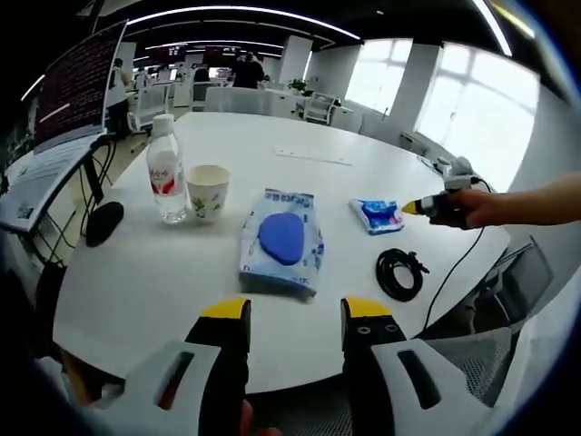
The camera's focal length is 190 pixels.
Range to the small blue packet near <377, 216>?

Maybe 0.415 m.

Of the spot at <146, 255> and the thin paper strip near <313, 158>, which one is farther from the camera?

That's the thin paper strip near <313, 158>.

Give me the range from the camera to the paper cup near <207, 193>.

Looks like 0.256 m.

